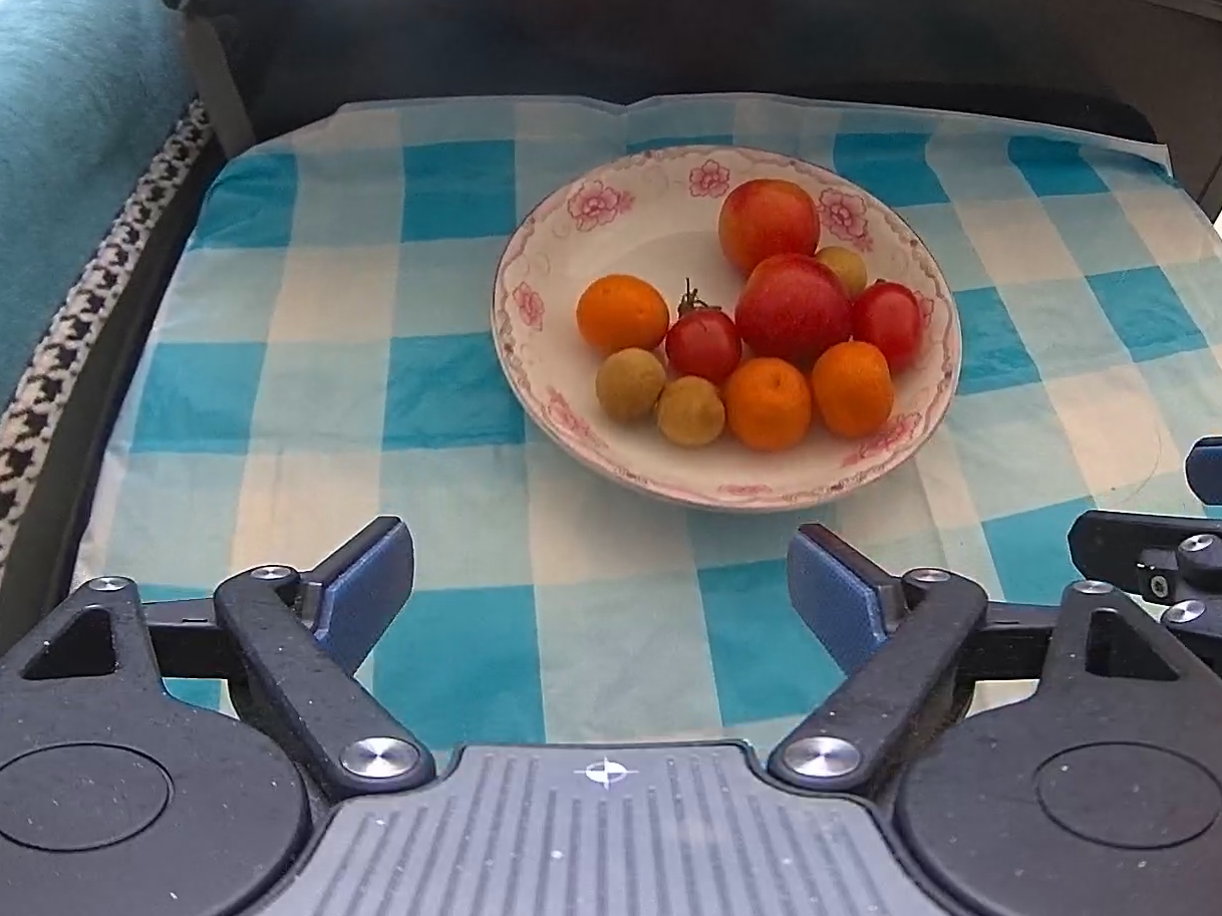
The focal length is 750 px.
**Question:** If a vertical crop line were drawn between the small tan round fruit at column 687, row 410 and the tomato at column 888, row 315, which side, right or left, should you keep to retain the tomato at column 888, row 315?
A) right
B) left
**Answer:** A

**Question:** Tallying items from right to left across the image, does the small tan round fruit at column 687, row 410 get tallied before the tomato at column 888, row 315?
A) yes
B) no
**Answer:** B

